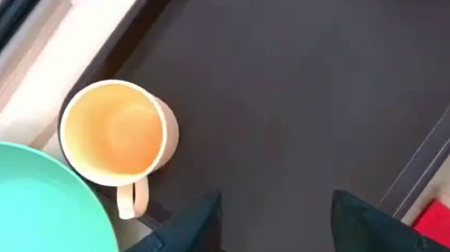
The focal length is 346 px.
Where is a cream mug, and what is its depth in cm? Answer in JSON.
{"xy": [116, 137], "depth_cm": 35.5}
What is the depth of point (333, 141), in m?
0.380
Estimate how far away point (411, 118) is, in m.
0.384
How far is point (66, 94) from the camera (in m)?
0.367
